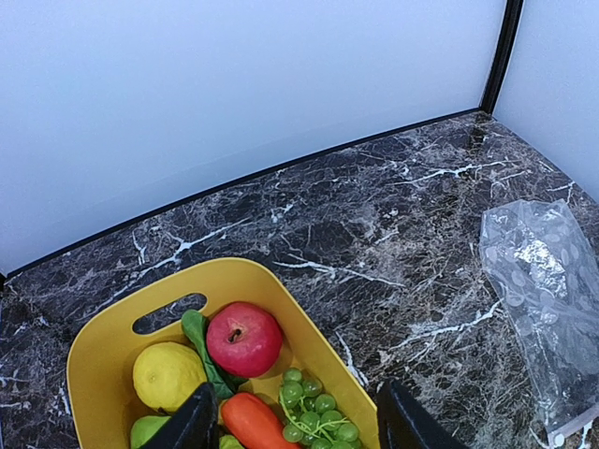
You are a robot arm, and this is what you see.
Which way is the lemon at (169, 371) from the fingertips, left or right, and how far? Answer in a sentence. Answer: It's 11.2 cm left.
Is the green pear at (146, 426) beyond where the jaws end up after a 3.1 cm advance along their pointing direction? Return a boolean. Answer: true
Is the green pear at (146, 426) right of the gripper or left of it? Answer in a sentence. Answer: It's left for the green pear at (146, 426).
To center the carrot on the gripper's axis, what sideways and vertical motion is required? Answer in a sentence. Answer: Translate 4.0 cm left and 17.4 cm down.
How much reach is still needed along the approach axis to get level with the lemon at (169, 371)? Tell me briefly. Answer: 11.6 cm from the fingertips.
Would the hand remain short of the carrot following a 7 cm forward move along its axis? Return a boolean. Answer: true
